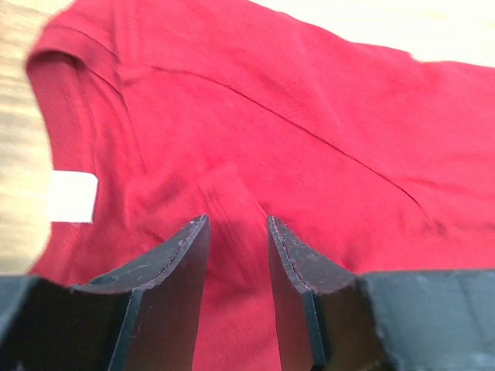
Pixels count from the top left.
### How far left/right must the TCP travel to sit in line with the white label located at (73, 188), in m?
0.092 m left.

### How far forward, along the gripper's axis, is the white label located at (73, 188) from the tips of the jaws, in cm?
Approximately 2.4 cm.

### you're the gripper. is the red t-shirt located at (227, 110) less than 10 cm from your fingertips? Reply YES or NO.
YES.

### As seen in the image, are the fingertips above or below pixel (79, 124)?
Below.

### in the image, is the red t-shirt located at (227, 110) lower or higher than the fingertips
Higher.

